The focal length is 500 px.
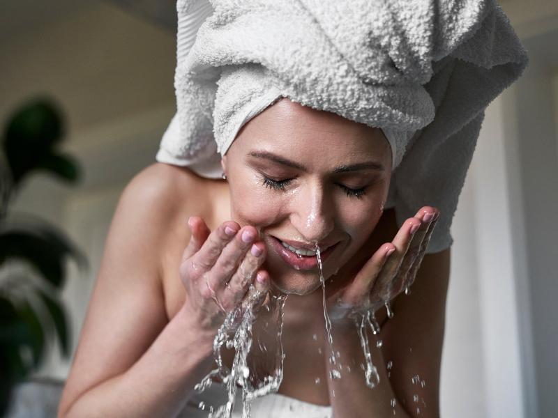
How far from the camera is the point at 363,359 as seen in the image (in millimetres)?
777

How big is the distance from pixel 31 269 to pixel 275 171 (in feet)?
4.94

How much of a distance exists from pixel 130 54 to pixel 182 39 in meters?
1.68

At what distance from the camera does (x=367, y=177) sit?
0.59 meters

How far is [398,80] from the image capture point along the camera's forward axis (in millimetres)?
549

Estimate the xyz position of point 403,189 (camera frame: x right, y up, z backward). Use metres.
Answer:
(0.19, 0.03, -0.77)

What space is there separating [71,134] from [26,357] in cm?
113

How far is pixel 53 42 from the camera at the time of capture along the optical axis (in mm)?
2482

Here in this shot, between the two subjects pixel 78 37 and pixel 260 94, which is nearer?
pixel 260 94

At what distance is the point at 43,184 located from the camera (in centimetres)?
251

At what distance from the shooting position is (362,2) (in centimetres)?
52

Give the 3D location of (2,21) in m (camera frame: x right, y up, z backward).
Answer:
(-1.36, 0.92, -2.48)

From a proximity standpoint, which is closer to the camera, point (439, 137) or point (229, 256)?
point (229, 256)

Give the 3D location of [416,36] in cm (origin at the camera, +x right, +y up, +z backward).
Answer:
(14, 18, -53)

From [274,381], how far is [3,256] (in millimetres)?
1269

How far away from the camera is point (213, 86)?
70 centimetres

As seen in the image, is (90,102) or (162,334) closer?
(162,334)

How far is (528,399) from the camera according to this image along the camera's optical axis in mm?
677

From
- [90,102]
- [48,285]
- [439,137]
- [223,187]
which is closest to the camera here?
[439,137]

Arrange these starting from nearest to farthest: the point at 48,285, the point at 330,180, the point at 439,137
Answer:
the point at 330,180
the point at 439,137
the point at 48,285

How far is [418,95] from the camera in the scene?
23.1 inches

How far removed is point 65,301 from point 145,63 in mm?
1166

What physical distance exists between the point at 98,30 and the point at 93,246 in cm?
101
